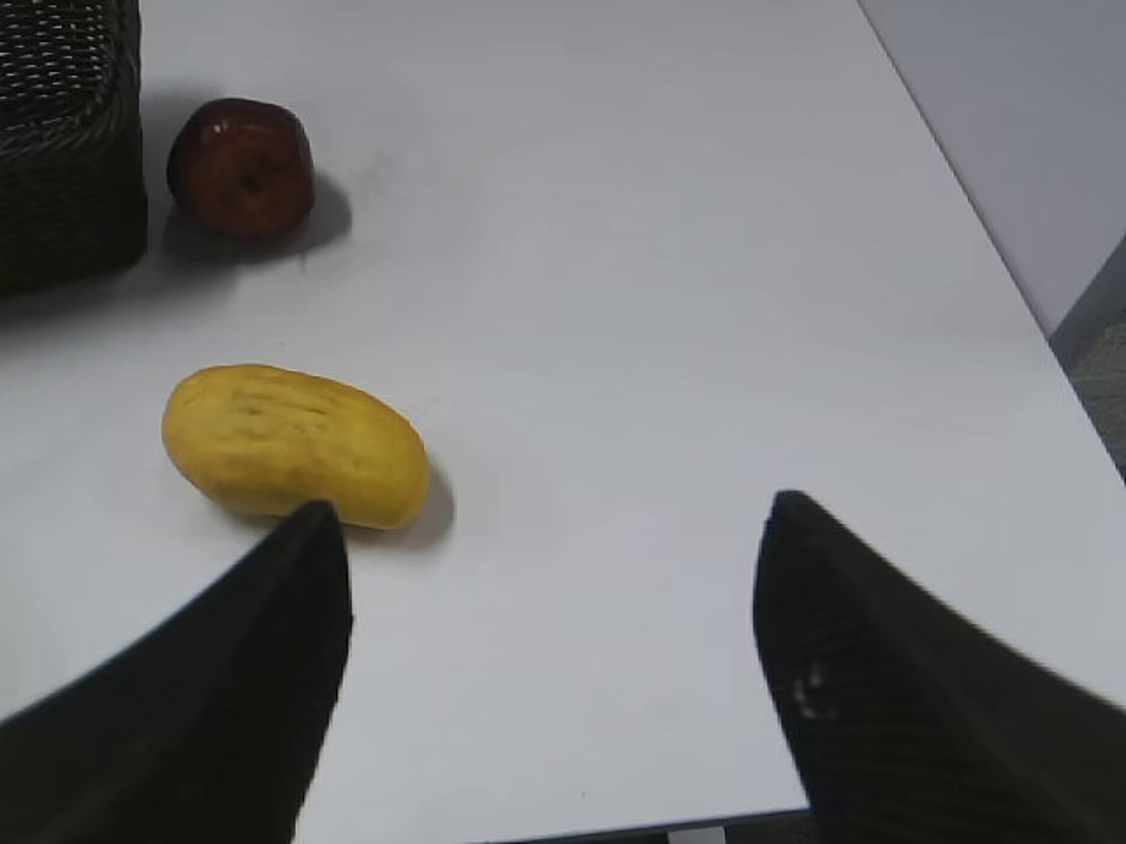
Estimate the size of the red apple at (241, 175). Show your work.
Actual span ≈ 6.7 cm
Edges: (241, 99), (241, 236)
Span in the image = 236 − 99 = 137 px
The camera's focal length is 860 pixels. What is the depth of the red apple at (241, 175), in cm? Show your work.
Distance = focal length × actual span ÷ span in the image = 860 × 6.7 ÷ 137 = 42.1 cm
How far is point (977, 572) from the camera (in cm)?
35.5
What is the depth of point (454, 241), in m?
0.47
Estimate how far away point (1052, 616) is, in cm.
34.4
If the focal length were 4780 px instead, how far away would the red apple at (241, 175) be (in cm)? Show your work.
Distance = focal length × actual span ÷ span in the image = 4780 × 6.7 ÷ 137 = 233.8 cm
